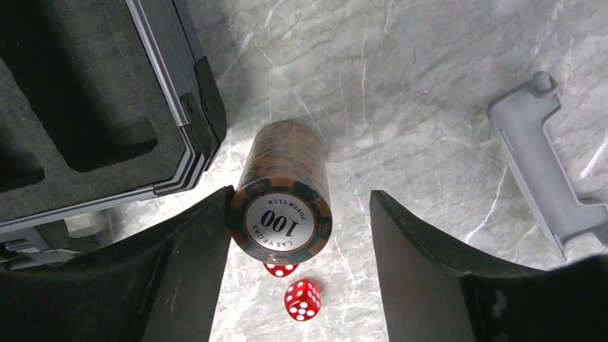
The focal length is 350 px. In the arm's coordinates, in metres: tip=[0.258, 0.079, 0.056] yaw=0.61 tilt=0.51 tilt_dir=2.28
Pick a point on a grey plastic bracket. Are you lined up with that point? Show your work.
Grey plastic bracket: pixel (549, 169)
Going straight down, the gripper lands at: (301, 195)
Gap right in the image ≈ 0.131 m
Gap up in the image ≈ -0.007 m, ignoring height (the point only appears above the landing spot because of the viewpoint)
Image right, in the arm's axes = (cos(yaw), sin(yaw)) = (cos(0.61), sin(0.61)) = (0.820, 0.573)
Image up, in the arm's axes = (-sin(yaw), cos(yaw)) = (-0.573, 0.820)
Move = gap right * image right + gap up * image up = 0.131 * (0.820, 0.573) + (-0.007) * (-0.573, 0.820) = (0.111, 0.069) m
New position = tip + move = (0.258, 0.079) + (0.111, 0.069) = (0.369, 0.148) m
Distance to move = sqrt(0.111^2 + 0.069^2) = 0.131 m
Lined up (within 0.02 m)? 0.131 >= 0.02, so no
